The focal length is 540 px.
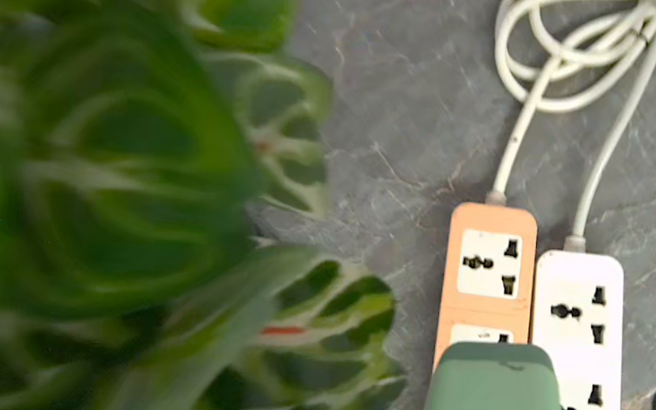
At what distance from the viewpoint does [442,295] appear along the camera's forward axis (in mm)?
316

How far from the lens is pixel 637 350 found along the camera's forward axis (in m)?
0.28

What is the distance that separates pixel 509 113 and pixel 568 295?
12.0 cm

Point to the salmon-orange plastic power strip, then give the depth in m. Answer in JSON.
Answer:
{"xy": [487, 266], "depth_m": 0.285}

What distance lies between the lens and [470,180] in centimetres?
33.0

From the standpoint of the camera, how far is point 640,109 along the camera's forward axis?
316 mm

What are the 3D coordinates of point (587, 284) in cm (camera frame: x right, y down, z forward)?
(14.0, 4.0, 27.0)

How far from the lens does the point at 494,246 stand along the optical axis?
28.8 cm

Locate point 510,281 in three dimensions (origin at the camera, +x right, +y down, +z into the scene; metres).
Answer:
(0.099, 0.039, 0.280)

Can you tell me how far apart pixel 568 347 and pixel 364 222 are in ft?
0.46

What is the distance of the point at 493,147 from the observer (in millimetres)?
332

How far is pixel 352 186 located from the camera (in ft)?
1.14

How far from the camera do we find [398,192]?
33.9 cm
